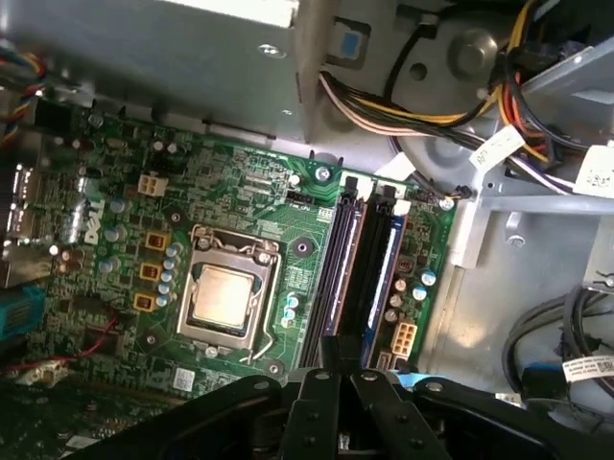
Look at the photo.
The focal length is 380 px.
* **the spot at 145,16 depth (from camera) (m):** 0.082
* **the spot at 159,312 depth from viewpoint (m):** 0.222
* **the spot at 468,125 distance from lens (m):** 0.213
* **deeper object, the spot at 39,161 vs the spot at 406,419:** spot at 39,161
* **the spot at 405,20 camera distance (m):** 0.215
